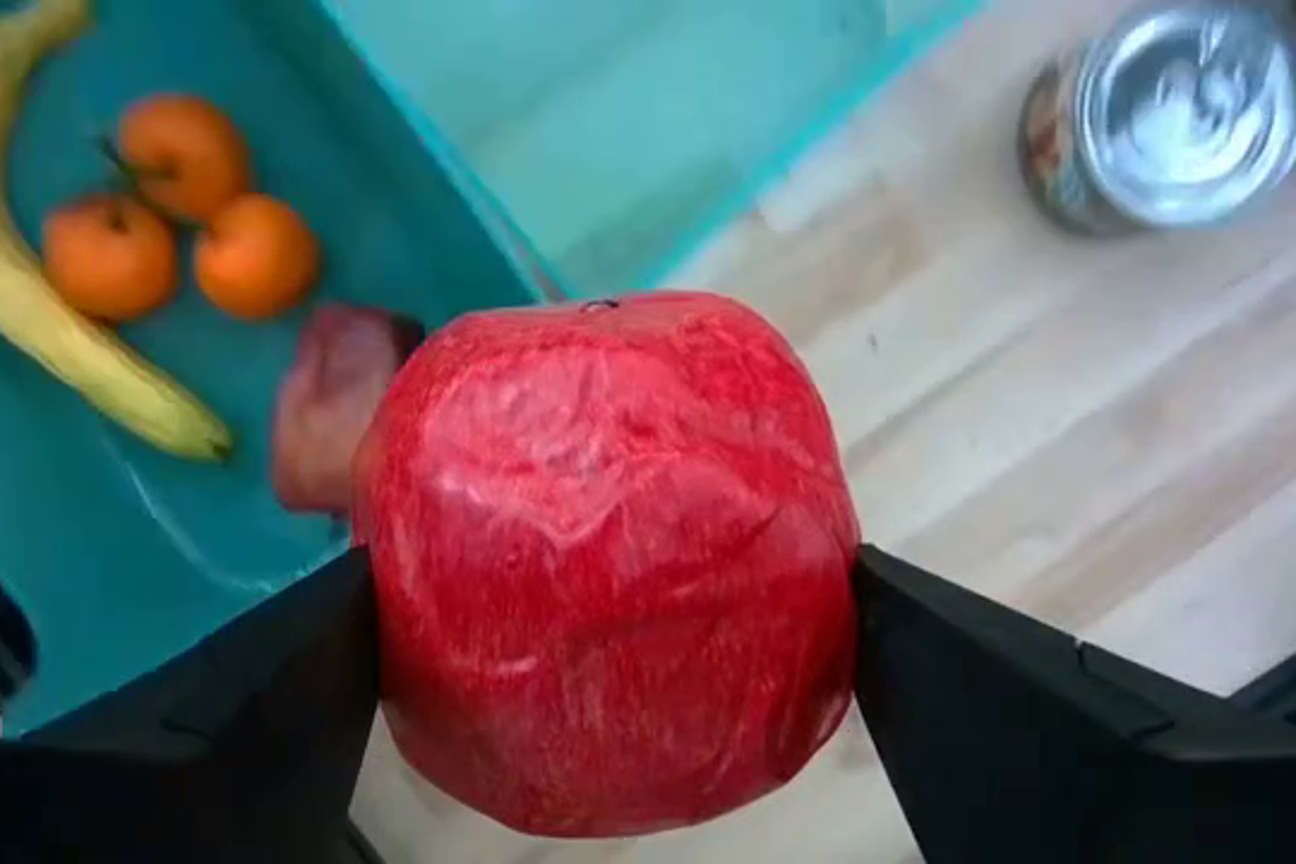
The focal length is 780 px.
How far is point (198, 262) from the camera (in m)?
0.270
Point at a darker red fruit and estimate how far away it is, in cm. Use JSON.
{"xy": [606, 526], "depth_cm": 8.5}
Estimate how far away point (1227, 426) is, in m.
0.321
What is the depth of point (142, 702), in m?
0.063
